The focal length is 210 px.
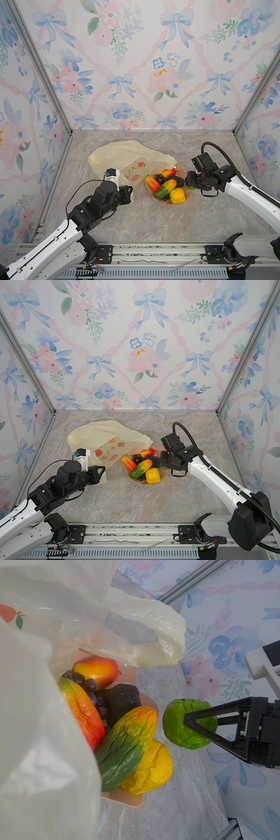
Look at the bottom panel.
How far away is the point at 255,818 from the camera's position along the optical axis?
0.740 meters

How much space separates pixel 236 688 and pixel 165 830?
19.08 inches

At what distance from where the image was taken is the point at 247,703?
0.976ft

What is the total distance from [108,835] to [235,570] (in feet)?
2.697

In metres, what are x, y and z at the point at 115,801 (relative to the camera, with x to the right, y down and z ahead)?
(-0.034, 0.127, 0.292)

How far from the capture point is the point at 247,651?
2.550ft

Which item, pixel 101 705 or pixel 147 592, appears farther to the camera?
pixel 147 592

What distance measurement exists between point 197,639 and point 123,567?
0.351 meters

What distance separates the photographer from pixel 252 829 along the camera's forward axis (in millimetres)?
741

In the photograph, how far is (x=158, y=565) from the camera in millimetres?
746

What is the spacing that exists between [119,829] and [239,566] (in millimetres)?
808

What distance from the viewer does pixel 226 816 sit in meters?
0.716

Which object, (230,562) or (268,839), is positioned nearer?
(268,839)

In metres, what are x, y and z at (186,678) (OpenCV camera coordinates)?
(0.149, -0.072, 0.862)

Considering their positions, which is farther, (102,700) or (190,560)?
(190,560)

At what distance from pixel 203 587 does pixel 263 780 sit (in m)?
0.602

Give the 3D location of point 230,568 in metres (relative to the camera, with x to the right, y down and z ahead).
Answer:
(0.268, -0.398, 0.814)

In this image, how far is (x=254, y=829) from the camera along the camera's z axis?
2.420 ft

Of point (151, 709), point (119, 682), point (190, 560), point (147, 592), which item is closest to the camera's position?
point (151, 709)

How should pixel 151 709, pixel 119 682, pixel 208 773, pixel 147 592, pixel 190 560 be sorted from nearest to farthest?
pixel 151 709
pixel 119 682
pixel 208 773
pixel 190 560
pixel 147 592

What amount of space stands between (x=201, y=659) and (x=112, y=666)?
54.7cm

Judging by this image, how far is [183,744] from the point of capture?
34.0 cm

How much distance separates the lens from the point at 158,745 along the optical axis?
1.071 ft
